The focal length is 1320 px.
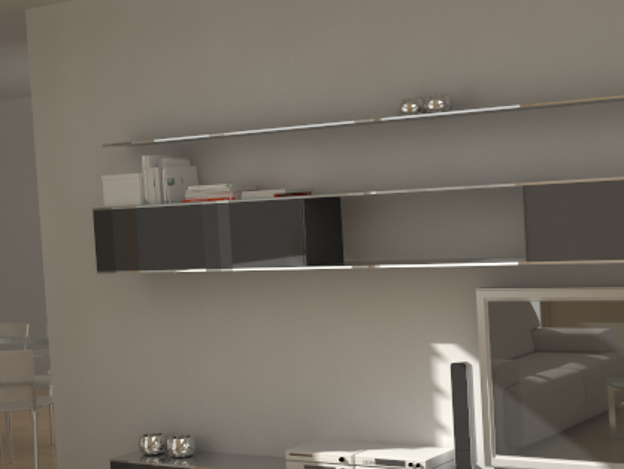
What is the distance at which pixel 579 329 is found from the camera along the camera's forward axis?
516 centimetres

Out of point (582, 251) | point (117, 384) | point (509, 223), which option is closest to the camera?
point (582, 251)

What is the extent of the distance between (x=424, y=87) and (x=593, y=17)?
776mm

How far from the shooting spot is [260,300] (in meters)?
6.11

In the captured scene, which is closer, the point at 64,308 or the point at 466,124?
the point at 466,124

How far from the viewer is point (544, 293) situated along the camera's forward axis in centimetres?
523

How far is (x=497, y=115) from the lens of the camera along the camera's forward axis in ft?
17.7

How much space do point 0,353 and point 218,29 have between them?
3.02m

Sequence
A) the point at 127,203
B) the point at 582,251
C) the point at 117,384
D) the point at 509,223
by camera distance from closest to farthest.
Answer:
the point at 582,251 < the point at 509,223 < the point at 127,203 < the point at 117,384

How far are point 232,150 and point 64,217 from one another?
1.12 m

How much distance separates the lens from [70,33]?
6660mm

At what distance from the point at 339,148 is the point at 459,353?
3.41 ft

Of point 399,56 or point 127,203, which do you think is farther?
point 127,203

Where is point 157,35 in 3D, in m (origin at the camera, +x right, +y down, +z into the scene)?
(-0.74, -0.95, 6.36)

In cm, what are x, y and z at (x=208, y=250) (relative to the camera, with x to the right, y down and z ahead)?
(-46, 7, 588)

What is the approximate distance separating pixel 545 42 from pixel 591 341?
3.90 feet

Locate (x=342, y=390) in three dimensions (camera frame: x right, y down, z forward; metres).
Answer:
(0.14, 0.70, 5.89)

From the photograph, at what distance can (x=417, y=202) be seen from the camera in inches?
222

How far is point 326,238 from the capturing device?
5.73m

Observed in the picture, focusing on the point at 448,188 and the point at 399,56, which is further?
the point at 399,56

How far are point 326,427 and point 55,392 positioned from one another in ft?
5.50

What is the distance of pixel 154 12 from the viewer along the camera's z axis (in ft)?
20.9

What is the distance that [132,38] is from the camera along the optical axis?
6.44m
